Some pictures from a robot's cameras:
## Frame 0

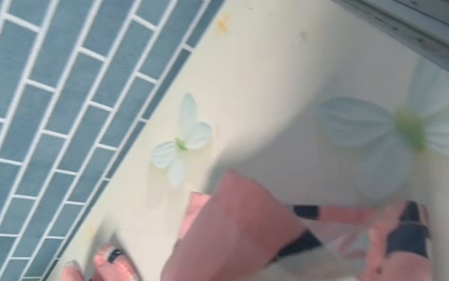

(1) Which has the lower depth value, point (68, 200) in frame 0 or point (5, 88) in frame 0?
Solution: point (5, 88) in frame 0
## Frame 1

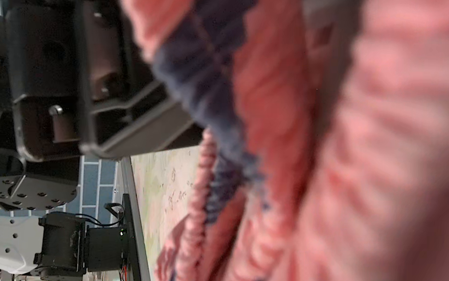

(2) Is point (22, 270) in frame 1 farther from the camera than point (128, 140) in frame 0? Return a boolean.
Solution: false
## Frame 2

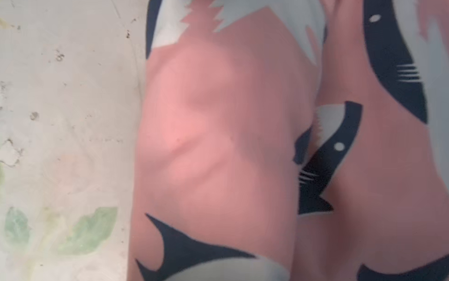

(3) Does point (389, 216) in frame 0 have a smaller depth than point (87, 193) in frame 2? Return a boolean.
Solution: false
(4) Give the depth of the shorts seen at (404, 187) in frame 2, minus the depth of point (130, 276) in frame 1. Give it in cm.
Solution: -24.6
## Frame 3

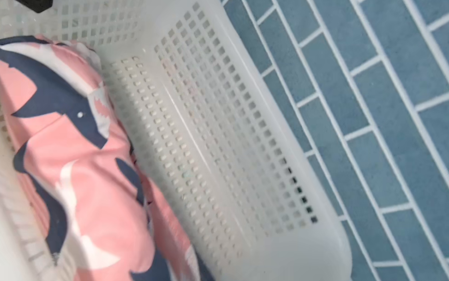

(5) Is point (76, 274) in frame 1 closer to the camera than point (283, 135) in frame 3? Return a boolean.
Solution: false
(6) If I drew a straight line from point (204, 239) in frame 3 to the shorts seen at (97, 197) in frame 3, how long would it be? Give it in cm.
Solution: 18.5
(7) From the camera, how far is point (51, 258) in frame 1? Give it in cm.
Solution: 40.8
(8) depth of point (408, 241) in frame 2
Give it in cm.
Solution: 16.3
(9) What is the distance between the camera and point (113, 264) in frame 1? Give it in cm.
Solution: 46.5
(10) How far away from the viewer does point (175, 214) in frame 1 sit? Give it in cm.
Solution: 26.1
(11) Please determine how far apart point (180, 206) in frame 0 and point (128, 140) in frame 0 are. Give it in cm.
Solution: 17.6
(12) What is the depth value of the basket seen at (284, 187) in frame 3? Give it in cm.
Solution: 32.8
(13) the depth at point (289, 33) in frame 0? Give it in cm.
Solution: 31.0
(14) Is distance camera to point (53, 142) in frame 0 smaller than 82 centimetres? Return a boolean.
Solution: true
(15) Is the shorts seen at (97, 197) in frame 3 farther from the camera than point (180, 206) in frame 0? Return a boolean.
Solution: false
